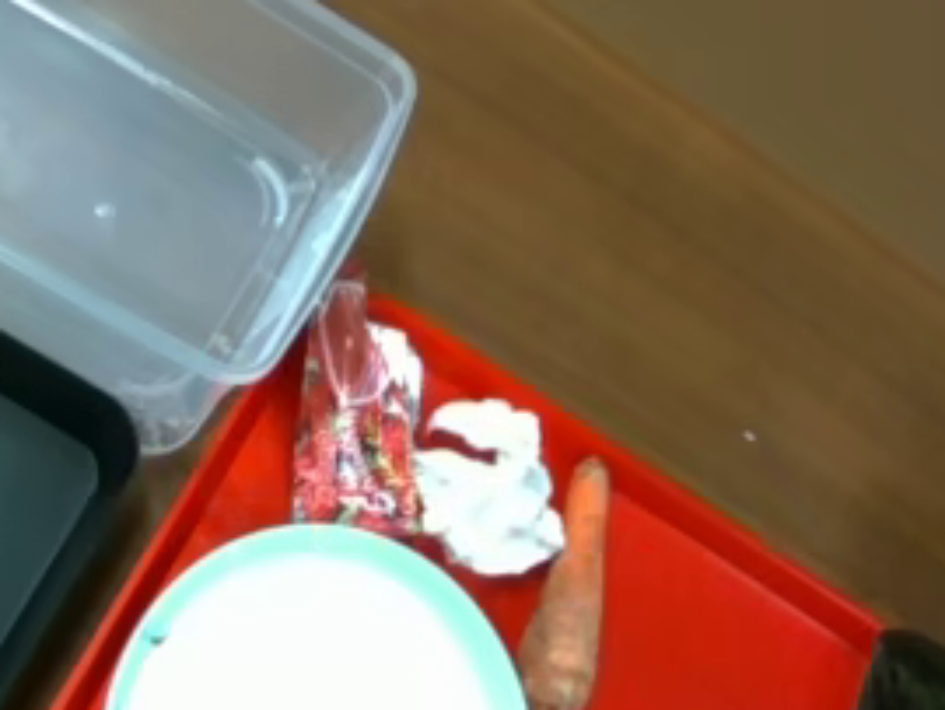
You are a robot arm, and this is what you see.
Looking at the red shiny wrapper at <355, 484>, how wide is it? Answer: 2.1 inches
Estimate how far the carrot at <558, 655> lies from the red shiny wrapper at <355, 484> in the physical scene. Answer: 4.5 inches
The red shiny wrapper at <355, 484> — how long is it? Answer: 4.5 inches
